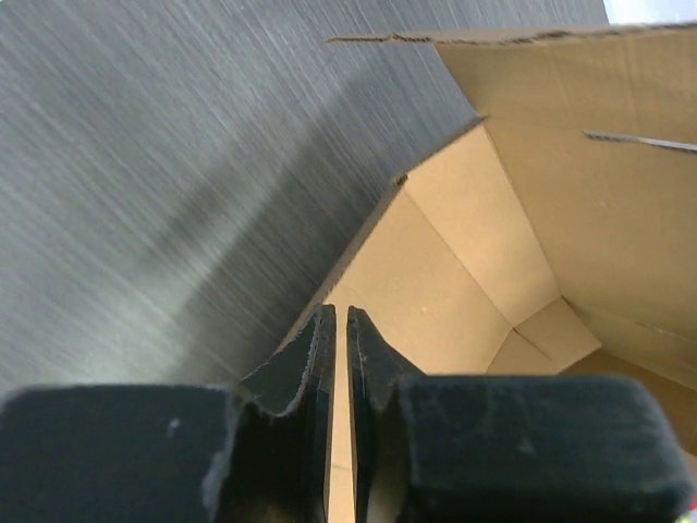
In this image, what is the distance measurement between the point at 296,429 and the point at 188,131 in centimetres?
23.6

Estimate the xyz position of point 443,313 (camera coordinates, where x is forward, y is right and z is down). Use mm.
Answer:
(347, 76, 40)

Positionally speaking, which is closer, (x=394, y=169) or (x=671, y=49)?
(x=671, y=49)

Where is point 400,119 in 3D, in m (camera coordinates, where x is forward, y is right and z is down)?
(0.315, 0.037, -0.107)

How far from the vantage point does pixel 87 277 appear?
233 millimetres

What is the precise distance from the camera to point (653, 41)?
136 mm

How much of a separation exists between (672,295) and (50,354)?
377 mm

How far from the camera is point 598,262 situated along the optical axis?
1.011 ft

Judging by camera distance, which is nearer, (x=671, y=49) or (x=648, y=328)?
(x=671, y=49)

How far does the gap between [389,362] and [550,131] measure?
17.8cm

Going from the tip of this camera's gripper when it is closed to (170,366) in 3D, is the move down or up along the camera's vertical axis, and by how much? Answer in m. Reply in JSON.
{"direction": "down", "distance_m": 0.046}

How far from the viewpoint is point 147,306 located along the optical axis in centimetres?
25.2

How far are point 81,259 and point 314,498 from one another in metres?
0.21

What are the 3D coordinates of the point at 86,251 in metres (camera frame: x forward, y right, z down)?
(0.230, -0.143, -0.007)

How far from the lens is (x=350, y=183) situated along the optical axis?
305mm

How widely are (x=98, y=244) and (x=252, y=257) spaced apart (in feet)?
0.29

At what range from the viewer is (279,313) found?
297 millimetres

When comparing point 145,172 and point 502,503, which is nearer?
point 502,503

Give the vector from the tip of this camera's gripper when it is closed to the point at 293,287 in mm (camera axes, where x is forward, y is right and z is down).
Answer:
(149, -36, -2)

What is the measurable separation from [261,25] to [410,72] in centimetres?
11.3

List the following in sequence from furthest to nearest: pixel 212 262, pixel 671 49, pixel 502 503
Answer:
pixel 212 262, pixel 671 49, pixel 502 503

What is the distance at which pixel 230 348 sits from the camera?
28.4 cm

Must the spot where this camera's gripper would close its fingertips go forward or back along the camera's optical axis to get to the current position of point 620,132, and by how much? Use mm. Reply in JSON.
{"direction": "forward", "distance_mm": 36}

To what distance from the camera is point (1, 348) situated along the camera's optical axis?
220 mm

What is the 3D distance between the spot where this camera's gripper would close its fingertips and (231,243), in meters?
0.14

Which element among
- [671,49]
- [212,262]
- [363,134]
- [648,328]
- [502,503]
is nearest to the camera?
[502,503]

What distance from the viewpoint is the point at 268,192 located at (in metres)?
0.28
